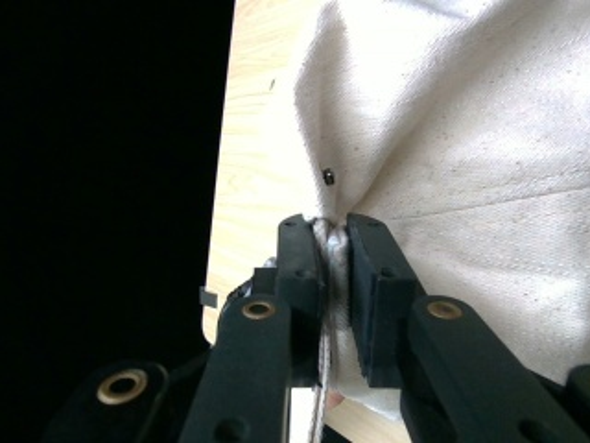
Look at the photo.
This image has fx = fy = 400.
### how far is it the surface at column 72, row 239 to the surface at column 96, row 91
approximately 33 cm

### Please tell me the depth of the surface at column 28, row 349 as seen from the camera.
approximately 90 cm

### Guess how far the surface at column 96, row 91 is from the lens.
approximately 84 cm

### How far into the scene is the surface at column 271, row 170, counting from the camera?
approximately 50 cm

### What's the depth of the surface at column 270, row 318 in this frame?
approximately 7 cm

